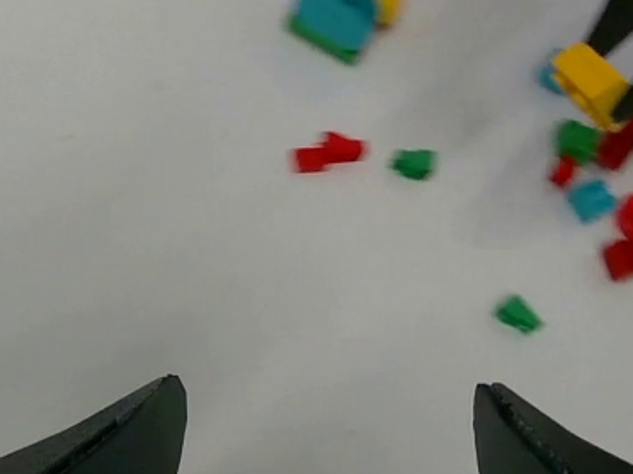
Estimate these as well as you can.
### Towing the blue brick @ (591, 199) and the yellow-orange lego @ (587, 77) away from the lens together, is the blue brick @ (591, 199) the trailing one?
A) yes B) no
B)

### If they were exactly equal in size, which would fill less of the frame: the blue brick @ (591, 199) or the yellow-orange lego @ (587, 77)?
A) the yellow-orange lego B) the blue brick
B)

